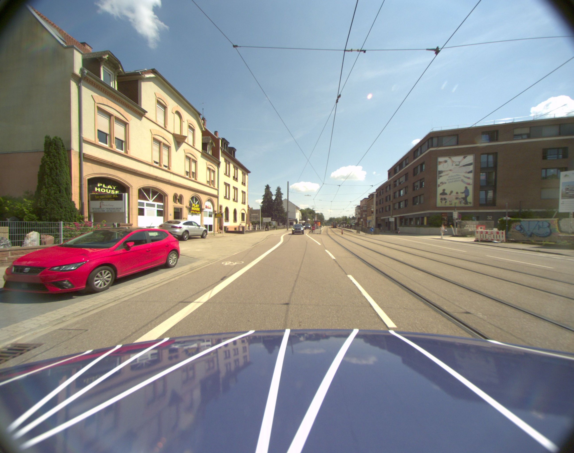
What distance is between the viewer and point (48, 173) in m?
9.34

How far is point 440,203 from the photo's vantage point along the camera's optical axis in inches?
1330

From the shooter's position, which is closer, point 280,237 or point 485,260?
point 485,260

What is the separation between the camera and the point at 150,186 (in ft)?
50.2

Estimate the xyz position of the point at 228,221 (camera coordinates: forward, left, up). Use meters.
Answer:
(29.50, 8.68, 1.14)

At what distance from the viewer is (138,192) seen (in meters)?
14.8

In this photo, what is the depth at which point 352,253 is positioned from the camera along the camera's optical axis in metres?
11.1

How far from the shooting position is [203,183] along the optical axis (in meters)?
22.8

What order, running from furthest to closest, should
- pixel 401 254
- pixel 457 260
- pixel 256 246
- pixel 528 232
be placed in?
pixel 528 232
pixel 256 246
pixel 401 254
pixel 457 260

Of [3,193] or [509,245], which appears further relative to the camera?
[509,245]

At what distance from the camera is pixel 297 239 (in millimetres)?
20723

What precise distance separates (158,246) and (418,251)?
13.3 metres

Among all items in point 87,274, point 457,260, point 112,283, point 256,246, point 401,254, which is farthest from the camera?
point 256,246

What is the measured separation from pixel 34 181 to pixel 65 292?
11620 mm

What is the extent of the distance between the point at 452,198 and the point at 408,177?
1144cm

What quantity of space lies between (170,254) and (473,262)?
39.7 ft

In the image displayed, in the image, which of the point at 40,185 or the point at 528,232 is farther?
the point at 528,232

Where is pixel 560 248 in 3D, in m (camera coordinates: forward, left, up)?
(13.38, -18.09, -1.34)

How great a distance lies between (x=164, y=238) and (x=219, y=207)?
2034 cm

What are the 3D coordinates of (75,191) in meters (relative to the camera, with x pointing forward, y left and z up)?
(10.55, 11.14, 1.96)

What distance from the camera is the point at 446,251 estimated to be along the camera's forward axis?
11.7m

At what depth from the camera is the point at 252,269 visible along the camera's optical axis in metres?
7.75

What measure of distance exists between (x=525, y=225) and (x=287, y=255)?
71.3 ft
